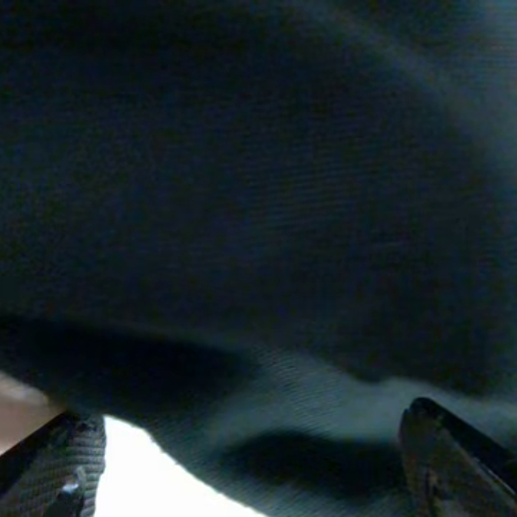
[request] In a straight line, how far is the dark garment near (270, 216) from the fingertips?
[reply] 0.04m
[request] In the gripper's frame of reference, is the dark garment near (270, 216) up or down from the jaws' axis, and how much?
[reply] up by 0.04m
